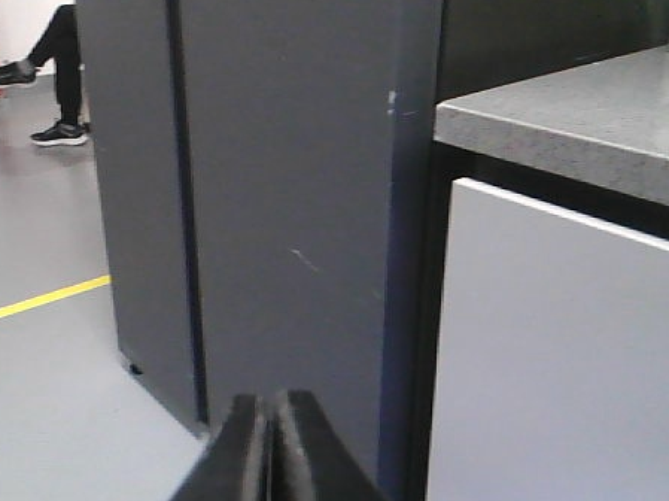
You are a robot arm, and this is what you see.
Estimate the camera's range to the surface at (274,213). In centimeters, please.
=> From where the picture was taken, the surface at (274,213) is about 102.2 cm away.
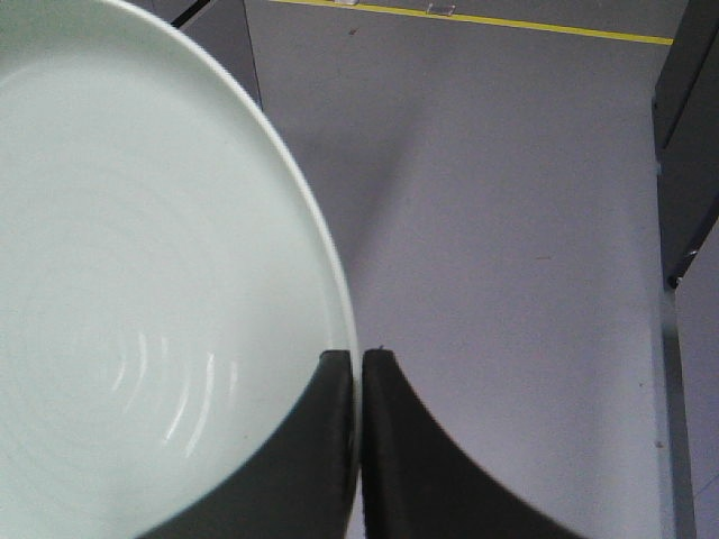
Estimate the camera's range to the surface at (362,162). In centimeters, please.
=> From where the picture was taken, the surface at (362,162) is about 171.1 cm away.
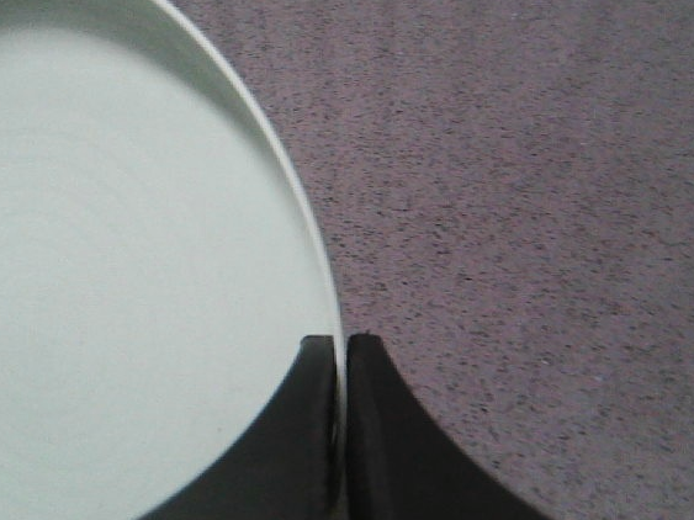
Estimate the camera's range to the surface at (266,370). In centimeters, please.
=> From where the picture was taken, the surface at (266,370) is about 12.9 cm away.
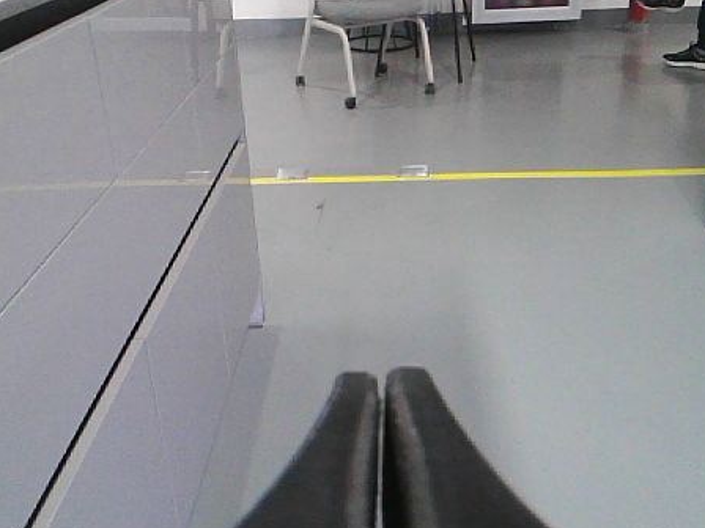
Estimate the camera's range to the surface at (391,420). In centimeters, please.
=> From where the picture was taken, the surface at (391,420) is about 10.0 cm away.
